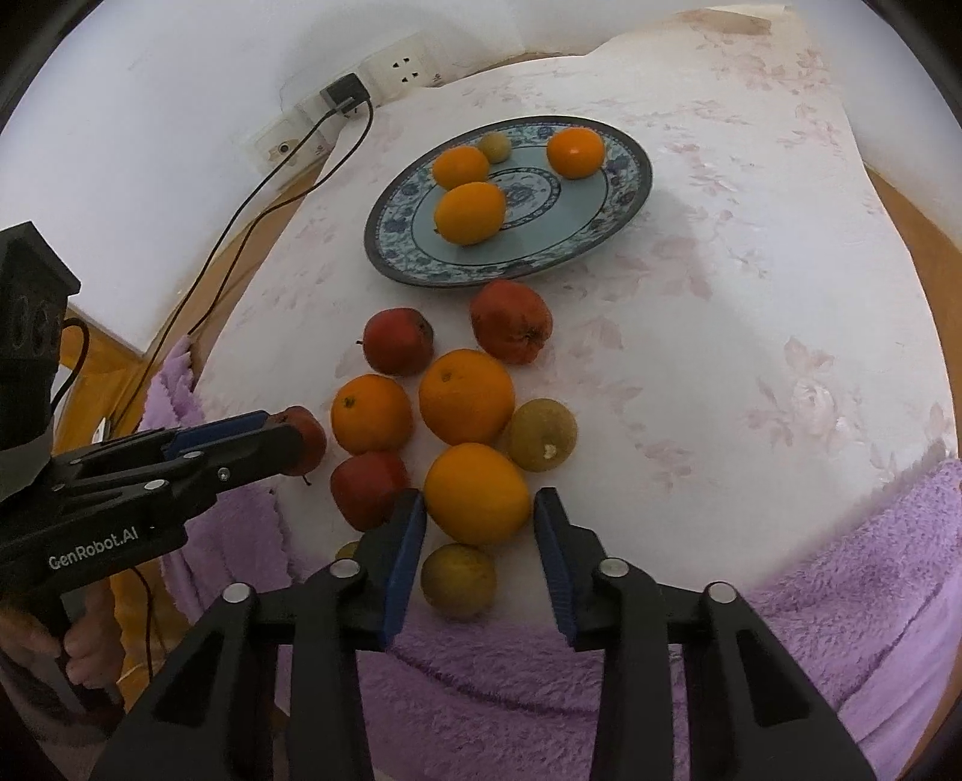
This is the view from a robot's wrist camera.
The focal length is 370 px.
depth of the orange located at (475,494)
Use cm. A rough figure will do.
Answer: 11cm
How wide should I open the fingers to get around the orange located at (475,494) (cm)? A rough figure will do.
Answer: 3cm
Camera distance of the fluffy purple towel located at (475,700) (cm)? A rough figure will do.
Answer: 9cm
